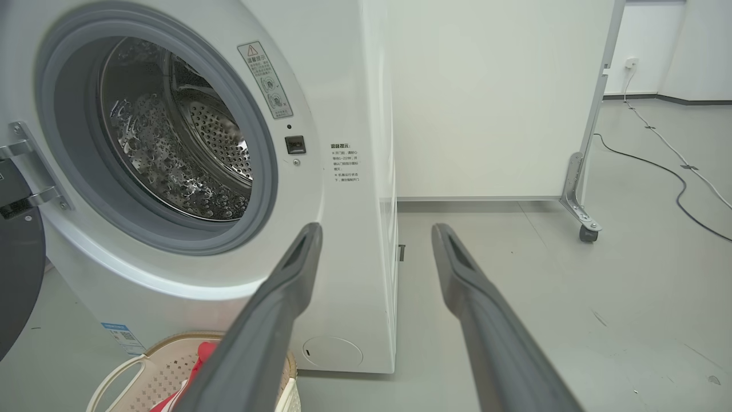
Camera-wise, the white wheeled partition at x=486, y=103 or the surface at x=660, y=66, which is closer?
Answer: The white wheeled partition at x=486, y=103 is nearer.
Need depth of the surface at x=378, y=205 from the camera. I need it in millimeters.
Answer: Somewhere near 311 millimeters.
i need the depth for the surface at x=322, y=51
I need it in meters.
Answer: About 0.239 meters.
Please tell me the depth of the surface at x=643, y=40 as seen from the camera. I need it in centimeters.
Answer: It's 207.0 centimeters away.
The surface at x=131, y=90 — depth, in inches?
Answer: The surface at x=131, y=90 sits about 18.9 inches away.
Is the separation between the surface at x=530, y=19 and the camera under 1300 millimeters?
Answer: Yes.
